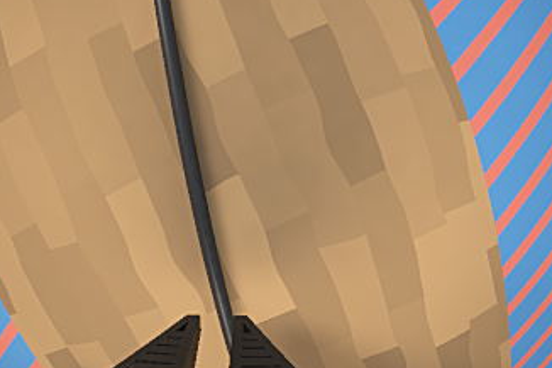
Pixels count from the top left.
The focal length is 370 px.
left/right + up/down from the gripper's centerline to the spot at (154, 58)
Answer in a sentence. Pointing the fingers straight at the spot at (154, 58) calls for a shift of 2.5 centimeters left and 9.8 centimeters up.
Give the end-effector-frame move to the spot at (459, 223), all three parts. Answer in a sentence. In gripper coordinates, the offset from the fingertips to the spot at (459, 223) is 10.7 centimeters right, 2.9 centimeters up and 2.5 centimeters forward.
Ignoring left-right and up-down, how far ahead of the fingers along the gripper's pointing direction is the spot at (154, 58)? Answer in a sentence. The forward offset of the spot at (154, 58) from the gripper's fingertips along the gripper's axis is 2.7 centimeters.
